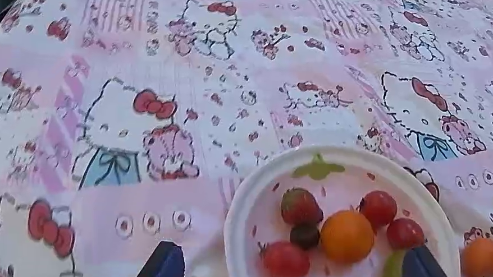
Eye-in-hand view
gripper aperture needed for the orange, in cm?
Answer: around 4.2 cm
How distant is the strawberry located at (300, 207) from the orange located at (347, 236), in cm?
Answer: around 4.5 cm
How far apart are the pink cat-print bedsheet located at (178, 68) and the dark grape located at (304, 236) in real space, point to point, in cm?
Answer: around 22.5 cm
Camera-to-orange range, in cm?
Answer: around 25.1 cm
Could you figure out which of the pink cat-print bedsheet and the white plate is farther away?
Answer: the pink cat-print bedsheet
